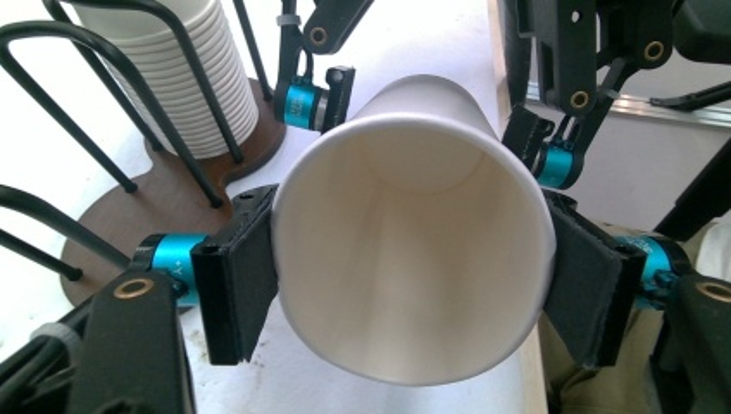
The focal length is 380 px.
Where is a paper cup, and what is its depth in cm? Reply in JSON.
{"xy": [414, 250], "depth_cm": 14.0}
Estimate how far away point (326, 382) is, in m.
0.20
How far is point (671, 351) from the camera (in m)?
0.07
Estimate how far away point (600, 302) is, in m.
0.07
